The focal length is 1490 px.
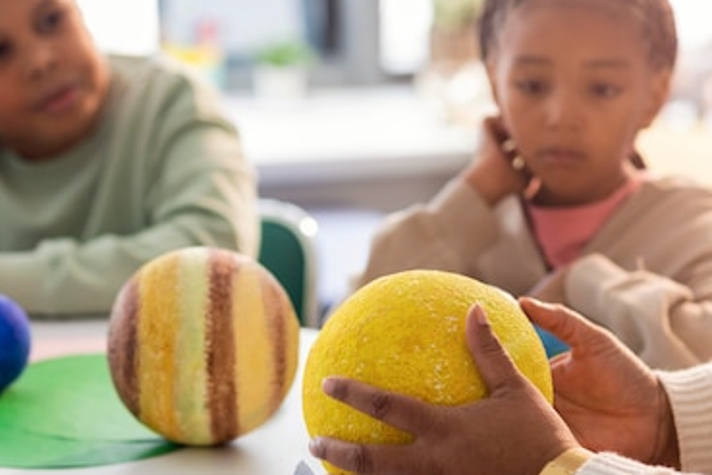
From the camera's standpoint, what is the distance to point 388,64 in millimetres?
4283

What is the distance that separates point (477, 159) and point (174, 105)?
55cm

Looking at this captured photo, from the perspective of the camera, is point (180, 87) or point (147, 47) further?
point (147, 47)

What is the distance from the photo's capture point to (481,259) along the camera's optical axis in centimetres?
155

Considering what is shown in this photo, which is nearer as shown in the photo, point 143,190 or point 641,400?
point 641,400

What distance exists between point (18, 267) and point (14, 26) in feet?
1.05

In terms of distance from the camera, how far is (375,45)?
4.17m

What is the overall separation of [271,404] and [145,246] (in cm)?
60

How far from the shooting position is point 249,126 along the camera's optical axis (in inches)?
144

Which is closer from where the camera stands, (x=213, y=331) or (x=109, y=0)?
(x=213, y=331)

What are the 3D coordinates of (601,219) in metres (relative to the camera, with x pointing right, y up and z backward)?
(0.24, 0.02, -1.50)

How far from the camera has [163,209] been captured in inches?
72.9

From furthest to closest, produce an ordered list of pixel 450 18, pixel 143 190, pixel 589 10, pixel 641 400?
pixel 450 18
pixel 143 190
pixel 589 10
pixel 641 400

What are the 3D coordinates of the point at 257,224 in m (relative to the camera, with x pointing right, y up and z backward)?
(-0.13, 0.02, -1.91)

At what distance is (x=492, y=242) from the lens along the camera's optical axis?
5.10ft

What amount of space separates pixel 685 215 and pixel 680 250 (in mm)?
38

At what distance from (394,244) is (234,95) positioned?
8.37 ft

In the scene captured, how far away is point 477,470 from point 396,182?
2.52m

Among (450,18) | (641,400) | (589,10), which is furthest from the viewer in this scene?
(450,18)

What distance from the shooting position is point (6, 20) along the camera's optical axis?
6.00 ft

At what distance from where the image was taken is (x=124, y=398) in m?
1.18

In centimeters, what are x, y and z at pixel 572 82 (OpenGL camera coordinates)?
(20, 14, -140)

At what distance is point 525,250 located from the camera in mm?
1525
